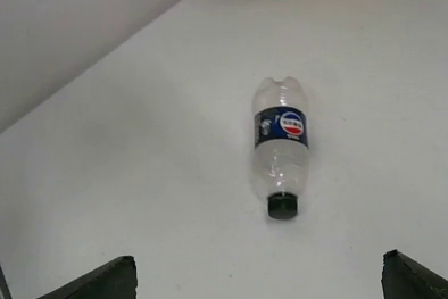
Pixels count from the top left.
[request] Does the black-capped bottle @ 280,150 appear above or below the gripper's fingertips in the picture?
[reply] In the picture, the black-capped bottle @ 280,150 is above the gripper's fingertips.
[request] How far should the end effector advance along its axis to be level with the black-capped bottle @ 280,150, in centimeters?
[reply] Something like 24.9cm.
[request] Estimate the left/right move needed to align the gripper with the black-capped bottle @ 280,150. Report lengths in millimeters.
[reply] Approximately 12mm to the right.
